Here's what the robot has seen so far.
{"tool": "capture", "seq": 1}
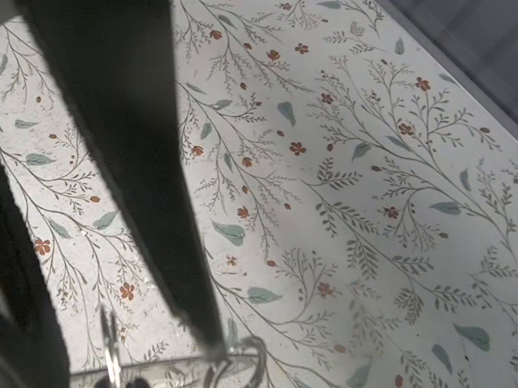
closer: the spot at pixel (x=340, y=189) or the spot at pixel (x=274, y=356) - the spot at pixel (x=274, y=356)
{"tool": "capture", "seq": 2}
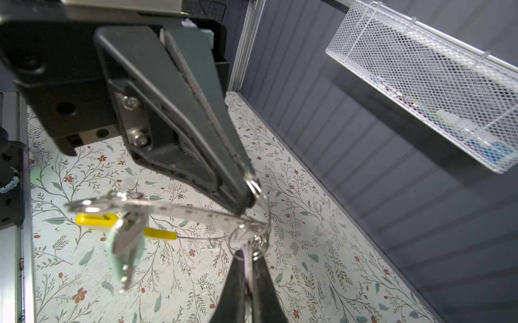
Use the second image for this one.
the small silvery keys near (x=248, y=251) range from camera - 88mm
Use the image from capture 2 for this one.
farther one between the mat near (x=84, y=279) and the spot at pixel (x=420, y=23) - the spot at pixel (x=420, y=23)
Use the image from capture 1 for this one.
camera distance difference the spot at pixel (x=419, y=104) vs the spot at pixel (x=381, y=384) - 159mm
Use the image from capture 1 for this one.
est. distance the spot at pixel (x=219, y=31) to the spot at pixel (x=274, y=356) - 359mm
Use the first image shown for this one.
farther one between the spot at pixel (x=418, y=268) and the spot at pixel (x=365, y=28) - the spot at pixel (x=365, y=28)
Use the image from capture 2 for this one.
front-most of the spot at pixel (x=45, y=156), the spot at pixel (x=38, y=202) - the spot at pixel (x=38, y=202)
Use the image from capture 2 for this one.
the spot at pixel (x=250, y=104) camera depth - 879mm
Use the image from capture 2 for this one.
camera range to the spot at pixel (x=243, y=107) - 843mm
